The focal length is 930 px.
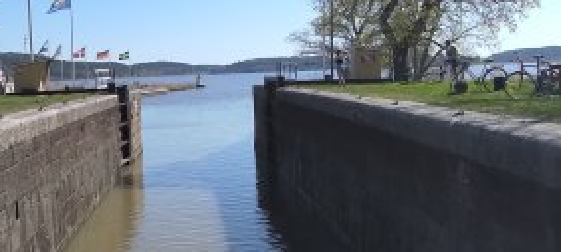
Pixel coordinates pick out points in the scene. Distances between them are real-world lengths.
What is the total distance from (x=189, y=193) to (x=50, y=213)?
904cm

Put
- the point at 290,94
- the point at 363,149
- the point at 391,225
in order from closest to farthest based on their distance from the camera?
1. the point at 391,225
2. the point at 363,149
3. the point at 290,94

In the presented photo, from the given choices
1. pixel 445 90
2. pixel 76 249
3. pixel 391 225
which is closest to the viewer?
pixel 391 225

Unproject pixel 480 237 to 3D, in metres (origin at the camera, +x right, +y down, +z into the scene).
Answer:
(1.58, 0.89, 7.77)

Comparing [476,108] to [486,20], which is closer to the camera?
[476,108]

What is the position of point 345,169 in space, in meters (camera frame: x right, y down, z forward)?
(1.01, 0.69, 15.03)

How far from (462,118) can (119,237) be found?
10.0 metres

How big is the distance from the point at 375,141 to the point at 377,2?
33.3 m

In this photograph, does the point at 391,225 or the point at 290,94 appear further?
the point at 290,94

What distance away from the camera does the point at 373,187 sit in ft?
41.8

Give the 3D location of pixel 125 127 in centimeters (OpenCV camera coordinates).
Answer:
(-526, 8, 3121)

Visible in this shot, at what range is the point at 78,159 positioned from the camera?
1873cm

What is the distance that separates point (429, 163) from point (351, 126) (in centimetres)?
511

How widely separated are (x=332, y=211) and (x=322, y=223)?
3.43ft

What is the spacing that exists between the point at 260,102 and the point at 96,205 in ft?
38.8

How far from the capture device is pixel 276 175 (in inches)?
1028

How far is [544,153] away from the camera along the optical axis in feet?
20.0

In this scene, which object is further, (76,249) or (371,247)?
(76,249)

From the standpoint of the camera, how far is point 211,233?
17.6 m

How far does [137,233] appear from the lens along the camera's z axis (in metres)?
17.7

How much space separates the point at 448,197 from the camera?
8.81m

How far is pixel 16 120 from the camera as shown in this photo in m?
12.4

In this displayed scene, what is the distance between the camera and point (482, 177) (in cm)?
773
